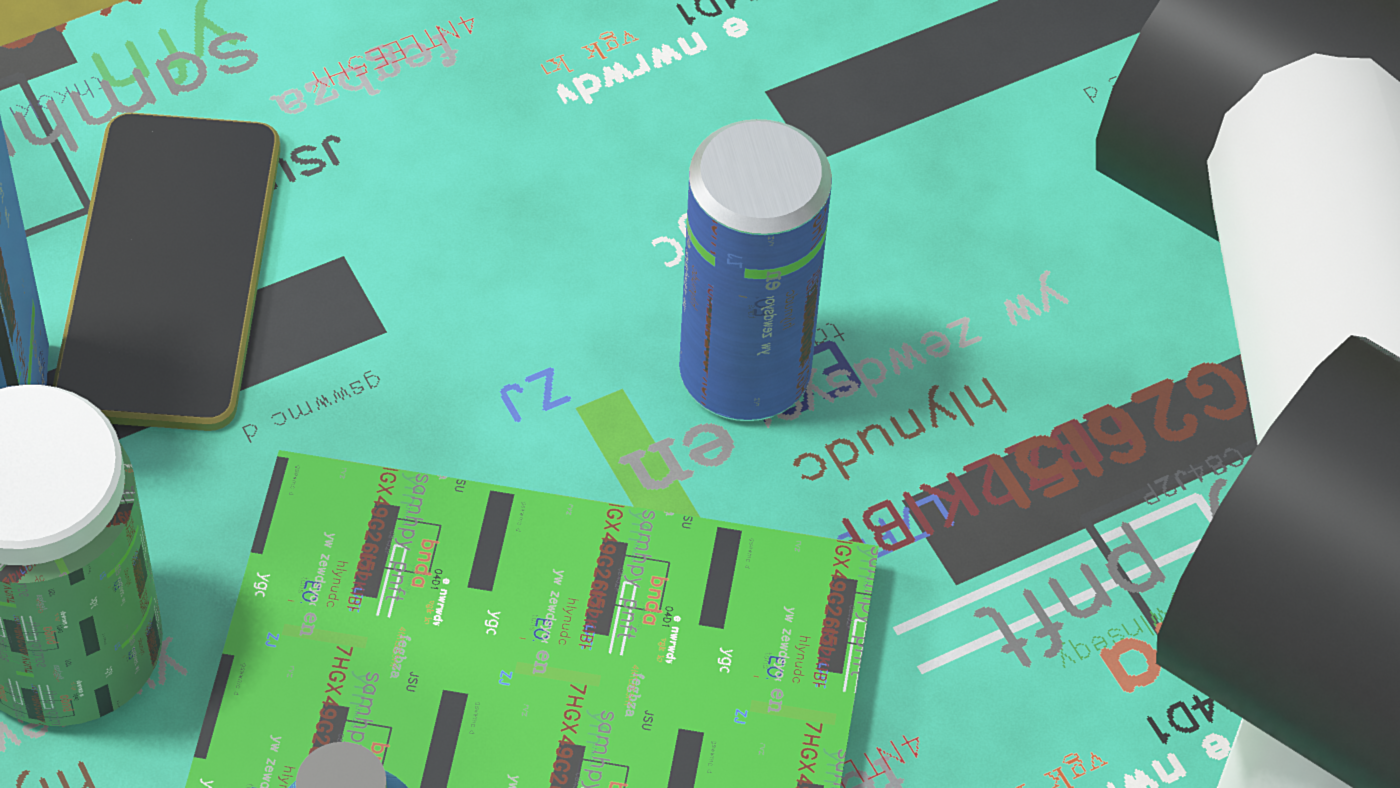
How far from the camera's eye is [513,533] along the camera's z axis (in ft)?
4.42

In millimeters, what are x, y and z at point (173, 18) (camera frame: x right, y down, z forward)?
(-225, -160, 1504)

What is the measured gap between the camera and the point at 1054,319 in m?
1.43

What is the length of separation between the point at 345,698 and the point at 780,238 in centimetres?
23.5

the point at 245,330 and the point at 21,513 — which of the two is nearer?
the point at 21,513

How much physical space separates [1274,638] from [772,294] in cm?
47.1

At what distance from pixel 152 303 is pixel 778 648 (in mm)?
295

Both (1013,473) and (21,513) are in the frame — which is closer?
(21,513)

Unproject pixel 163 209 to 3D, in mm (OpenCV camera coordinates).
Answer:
(-219, -75, 1437)

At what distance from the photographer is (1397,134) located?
3.540 feet

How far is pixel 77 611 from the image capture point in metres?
1.25

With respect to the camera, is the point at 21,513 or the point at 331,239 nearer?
the point at 21,513

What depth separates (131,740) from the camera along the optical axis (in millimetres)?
1312

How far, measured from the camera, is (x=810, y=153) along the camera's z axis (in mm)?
1306

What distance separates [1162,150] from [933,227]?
30.6 centimetres

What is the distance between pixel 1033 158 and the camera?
1.48 metres

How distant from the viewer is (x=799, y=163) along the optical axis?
130.4cm

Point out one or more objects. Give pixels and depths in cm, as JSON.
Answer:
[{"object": "phone", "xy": [169, 270], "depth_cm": 142.1}]
